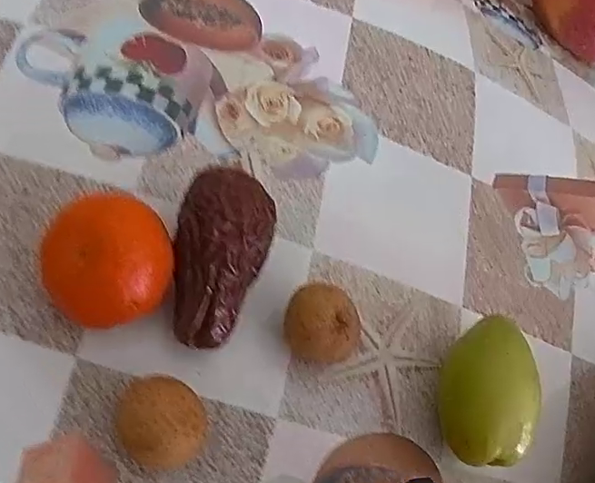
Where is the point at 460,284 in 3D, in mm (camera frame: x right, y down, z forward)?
(67, 16, 222)

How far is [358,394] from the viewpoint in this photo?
0.189 meters

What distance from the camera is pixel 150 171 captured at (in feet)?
0.640

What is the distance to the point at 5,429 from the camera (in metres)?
0.143

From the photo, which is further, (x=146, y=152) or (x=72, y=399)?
(x=146, y=152)

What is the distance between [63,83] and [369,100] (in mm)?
129

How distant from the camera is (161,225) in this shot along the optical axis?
0.514ft

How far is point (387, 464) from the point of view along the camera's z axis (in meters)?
0.183

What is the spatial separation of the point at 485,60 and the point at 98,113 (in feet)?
0.663

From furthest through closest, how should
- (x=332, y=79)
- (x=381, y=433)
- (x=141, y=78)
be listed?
(x=332, y=79)
(x=141, y=78)
(x=381, y=433)

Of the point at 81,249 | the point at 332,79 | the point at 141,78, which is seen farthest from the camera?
the point at 332,79

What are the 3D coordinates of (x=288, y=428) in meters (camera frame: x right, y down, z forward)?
(-0.002, 0.061, 0.175)

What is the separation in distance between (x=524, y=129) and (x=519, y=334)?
0.127m

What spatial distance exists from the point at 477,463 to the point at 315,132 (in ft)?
0.453

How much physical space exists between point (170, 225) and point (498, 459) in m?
0.137

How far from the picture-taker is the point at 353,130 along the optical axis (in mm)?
232

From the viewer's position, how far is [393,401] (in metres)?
0.193

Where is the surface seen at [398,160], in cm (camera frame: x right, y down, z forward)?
(4.4, -3.5, 23.5)

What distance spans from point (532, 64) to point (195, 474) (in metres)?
0.285

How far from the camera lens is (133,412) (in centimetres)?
14.2

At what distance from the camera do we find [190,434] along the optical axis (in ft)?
0.474

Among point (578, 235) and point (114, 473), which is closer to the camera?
point (114, 473)

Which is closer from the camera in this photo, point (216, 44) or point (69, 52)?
point (69, 52)
